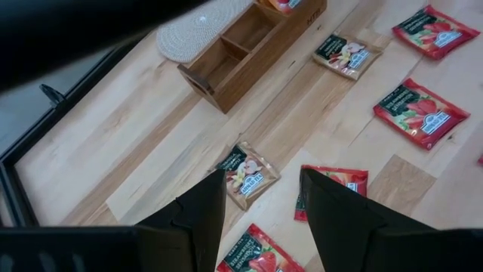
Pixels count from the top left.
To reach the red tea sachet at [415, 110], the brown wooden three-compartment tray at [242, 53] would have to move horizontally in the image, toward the right.
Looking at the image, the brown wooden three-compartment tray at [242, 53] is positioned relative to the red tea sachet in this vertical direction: up.
